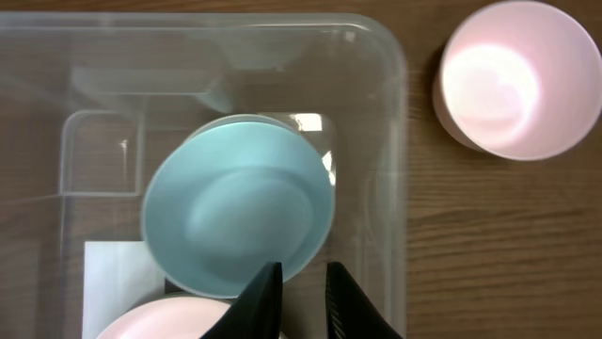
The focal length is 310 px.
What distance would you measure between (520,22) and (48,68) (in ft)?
1.099

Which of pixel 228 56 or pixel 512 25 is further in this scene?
pixel 512 25

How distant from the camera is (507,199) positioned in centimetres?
26.7

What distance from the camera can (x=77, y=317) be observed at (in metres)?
0.265

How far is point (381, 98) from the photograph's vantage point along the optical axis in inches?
5.58

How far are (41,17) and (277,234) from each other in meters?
0.176

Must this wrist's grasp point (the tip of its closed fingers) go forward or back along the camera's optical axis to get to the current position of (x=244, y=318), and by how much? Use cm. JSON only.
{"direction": "back", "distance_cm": 3.4}

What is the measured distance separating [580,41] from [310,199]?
23.7 cm

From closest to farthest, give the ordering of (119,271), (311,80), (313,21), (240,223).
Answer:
(313,21)
(311,80)
(240,223)
(119,271)

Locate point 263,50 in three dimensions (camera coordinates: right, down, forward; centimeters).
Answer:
(-1.8, -6.2, 16.0)

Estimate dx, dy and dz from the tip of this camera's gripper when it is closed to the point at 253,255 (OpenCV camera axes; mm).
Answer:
(-32, 28, 124)

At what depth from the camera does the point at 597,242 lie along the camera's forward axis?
0.263m

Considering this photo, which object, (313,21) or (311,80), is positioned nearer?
(313,21)

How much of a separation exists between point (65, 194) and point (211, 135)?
0.555 feet

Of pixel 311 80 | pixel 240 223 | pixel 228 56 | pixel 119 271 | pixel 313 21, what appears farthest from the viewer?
pixel 119 271

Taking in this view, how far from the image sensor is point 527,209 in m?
0.266

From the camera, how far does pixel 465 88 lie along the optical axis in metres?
0.269

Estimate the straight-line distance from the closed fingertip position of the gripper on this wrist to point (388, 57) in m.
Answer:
0.104

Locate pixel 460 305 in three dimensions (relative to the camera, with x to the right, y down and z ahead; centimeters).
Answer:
(14.1, 11.9, 26.3)

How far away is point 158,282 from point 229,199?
110 mm

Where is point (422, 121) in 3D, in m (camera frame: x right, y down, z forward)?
(0.111, -0.041, 0.272)

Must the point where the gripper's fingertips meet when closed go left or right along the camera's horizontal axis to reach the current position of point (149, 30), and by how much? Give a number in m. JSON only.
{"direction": "left", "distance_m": 0.069}

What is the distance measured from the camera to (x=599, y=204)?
10.43 inches

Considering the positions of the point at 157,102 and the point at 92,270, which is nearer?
the point at 157,102

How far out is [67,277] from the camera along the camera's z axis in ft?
0.881

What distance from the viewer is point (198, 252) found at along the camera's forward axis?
0.214 m
